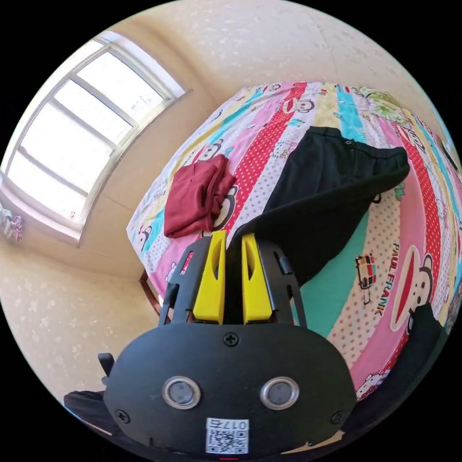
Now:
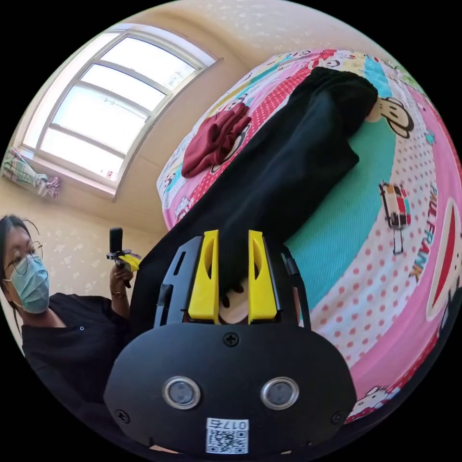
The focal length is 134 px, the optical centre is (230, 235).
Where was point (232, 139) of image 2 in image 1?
[220, 202]
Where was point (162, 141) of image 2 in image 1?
[128, 180]
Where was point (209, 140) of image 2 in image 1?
[198, 205]
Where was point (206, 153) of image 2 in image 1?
[196, 219]
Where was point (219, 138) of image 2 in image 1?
[207, 201]
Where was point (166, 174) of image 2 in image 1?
[138, 224]
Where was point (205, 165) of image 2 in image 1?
[194, 229]
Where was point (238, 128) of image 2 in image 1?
[225, 189]
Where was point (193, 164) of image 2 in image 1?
[180, 227]
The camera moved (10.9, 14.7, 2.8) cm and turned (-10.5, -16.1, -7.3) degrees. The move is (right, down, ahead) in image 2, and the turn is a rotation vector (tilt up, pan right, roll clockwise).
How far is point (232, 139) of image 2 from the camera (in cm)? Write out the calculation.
In image 1: (220, 202)
Lens distortion: too large to triangulate
Depth ≈ 41.7 cm
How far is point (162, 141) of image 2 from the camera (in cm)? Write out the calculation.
In image 1: (128, 180)
Lens distortion: too large to triangulate
Depth ≈ 115.9 cm
